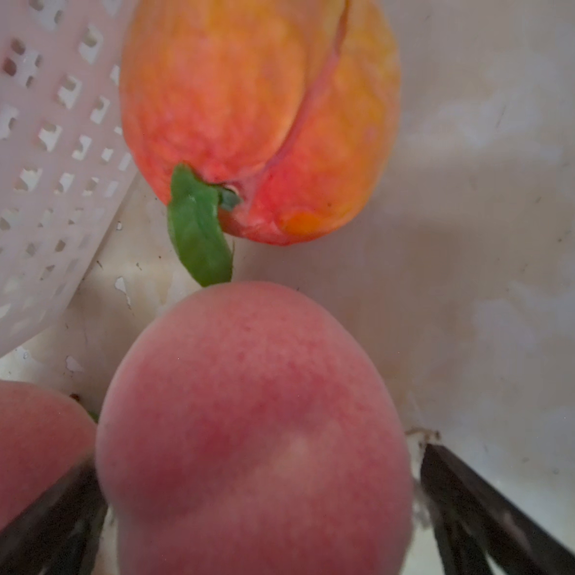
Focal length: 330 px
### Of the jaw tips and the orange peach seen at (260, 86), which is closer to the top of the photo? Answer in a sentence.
The orange peach seen at (260, 86) is nearer the top of the photo than the jaw tips.

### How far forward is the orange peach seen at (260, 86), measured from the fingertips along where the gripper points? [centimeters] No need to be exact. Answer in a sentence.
The approach-axis offset between the TCP and the orange peach seen at (260, 86) is 1 centimeter.

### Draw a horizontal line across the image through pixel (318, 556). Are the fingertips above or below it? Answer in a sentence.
In the image, the fingertips are above pixel (318, 556).

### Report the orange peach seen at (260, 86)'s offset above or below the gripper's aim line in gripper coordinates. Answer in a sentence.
For the arm to point straight at the orange peach seen at (260, 86), its up/down shift in gripper coordinates is 0.091 m up.

